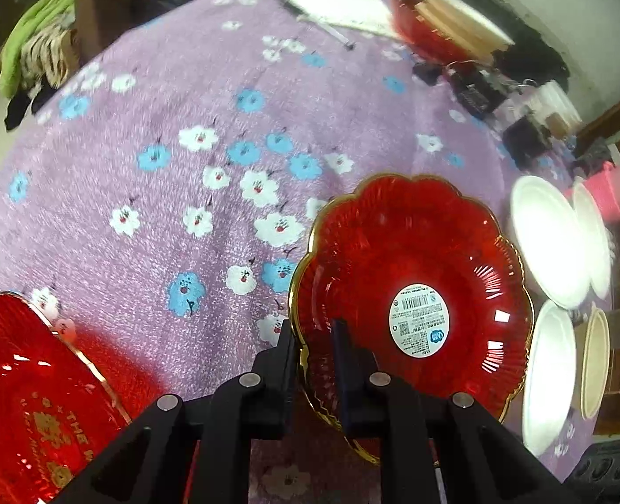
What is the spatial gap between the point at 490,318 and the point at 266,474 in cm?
16.3

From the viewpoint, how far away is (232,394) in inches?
2.69

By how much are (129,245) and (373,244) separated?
0.14 metres

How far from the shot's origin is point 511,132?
0.25 m

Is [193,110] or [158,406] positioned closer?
[158,406]

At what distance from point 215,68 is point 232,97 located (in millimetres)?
40

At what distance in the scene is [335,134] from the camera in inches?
7.21

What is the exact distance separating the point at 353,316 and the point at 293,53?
230 mm

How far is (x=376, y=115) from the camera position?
20.2 centimetres

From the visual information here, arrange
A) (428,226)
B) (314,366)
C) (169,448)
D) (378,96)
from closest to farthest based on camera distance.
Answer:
(169,448) < (314,366) < (428,226) < (378,96)

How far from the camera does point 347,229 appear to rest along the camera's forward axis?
0.14 metres

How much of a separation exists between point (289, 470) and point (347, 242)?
0.13 metres

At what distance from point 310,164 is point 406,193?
0.06m

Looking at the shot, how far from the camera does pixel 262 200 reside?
0.505 ft

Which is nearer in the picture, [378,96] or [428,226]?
[428,226]

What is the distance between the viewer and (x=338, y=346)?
0.308 ft

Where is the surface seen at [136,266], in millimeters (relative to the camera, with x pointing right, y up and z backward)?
(-92, -7, -123)

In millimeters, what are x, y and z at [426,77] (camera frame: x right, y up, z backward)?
(132, 200, -242)

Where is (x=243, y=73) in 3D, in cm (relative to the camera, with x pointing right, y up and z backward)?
(-5.3, 14.3, -17.9)

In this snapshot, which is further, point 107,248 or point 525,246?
point 525,246

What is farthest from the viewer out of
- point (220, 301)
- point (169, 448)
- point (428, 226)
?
point (428, 226)

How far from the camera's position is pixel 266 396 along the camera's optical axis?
7.2 centimetres

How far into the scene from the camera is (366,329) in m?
0.13
